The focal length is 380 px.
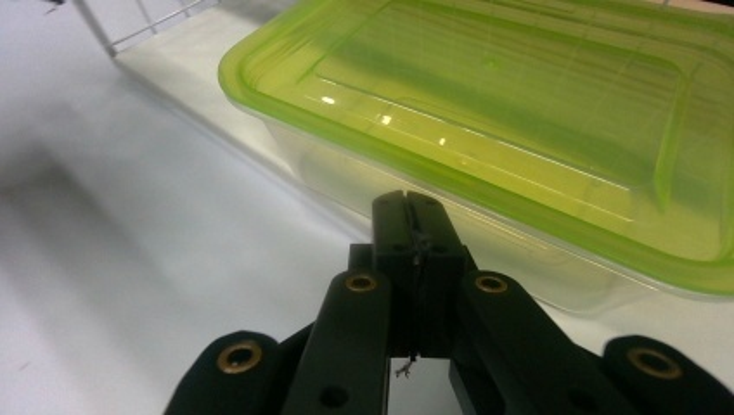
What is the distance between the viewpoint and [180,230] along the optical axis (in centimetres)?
15.8

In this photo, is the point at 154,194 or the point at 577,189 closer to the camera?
the point at 577,189

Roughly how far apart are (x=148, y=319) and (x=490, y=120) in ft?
0.539

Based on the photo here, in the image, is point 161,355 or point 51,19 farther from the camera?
point 51,19

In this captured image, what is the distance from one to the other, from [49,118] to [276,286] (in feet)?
0.570

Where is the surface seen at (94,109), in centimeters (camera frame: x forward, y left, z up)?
(20.9, 15.2, 5.5)

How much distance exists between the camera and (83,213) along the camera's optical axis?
16.6 centimetres

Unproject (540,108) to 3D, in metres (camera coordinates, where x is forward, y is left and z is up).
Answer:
(0.174, -0.081, 0.046)

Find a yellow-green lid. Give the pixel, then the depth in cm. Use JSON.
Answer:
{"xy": [520, 111], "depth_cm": 17.5}

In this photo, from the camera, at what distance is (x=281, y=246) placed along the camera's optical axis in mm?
152

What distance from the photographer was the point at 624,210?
13.9 centimetres

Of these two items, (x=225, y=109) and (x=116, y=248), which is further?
(x=225, y=109)

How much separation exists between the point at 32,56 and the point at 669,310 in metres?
0.358

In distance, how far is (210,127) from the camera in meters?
0.180

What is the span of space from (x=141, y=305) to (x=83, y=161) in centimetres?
9.4

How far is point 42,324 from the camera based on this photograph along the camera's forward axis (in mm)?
136

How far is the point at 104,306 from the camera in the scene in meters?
0.139

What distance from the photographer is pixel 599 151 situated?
161 millimetres
